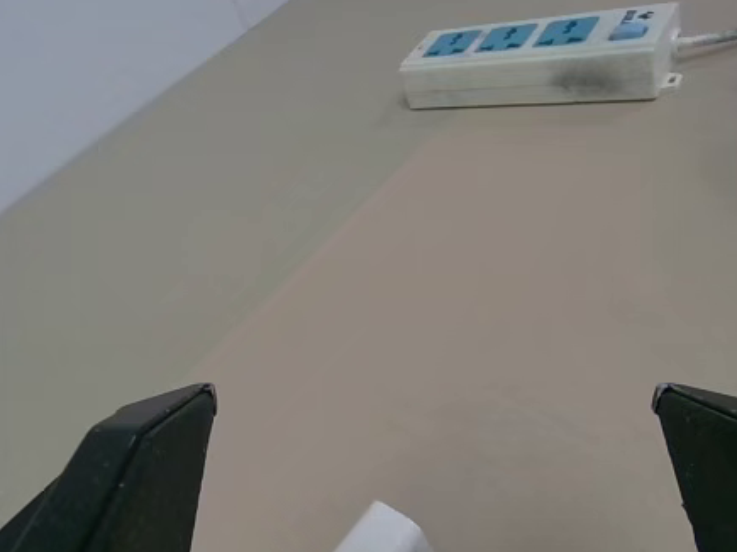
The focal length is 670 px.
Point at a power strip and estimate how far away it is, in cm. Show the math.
Pixel: (612, 55)
Opposite edges: (403, 81), (674, 49)
Size in the image = √((674 − 403)² + (81 − 49)²) = 273 px
True size ≈ 16.7 cm
Distance from the camera = focal length × true size / size in the image = 670 × 16.7 / 273 = 41.0 cm
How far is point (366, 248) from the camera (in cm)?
37.4
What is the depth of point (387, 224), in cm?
38.2
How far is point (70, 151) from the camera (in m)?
0.598
